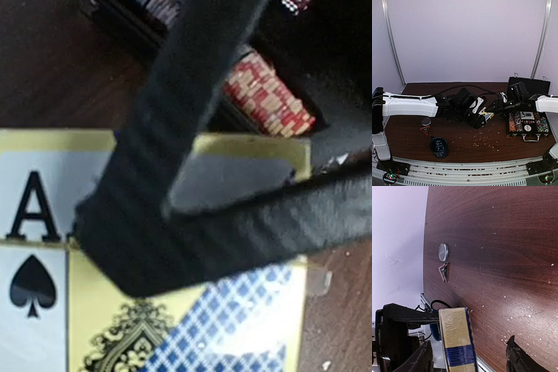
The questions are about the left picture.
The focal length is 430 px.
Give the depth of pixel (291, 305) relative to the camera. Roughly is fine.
roughly 8 cm
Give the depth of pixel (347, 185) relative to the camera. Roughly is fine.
roughly 6 cm
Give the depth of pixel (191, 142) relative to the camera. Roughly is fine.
roughly 6 cm
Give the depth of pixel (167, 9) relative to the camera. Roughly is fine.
roughly 26 cm
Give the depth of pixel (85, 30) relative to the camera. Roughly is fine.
roughly 28 cm
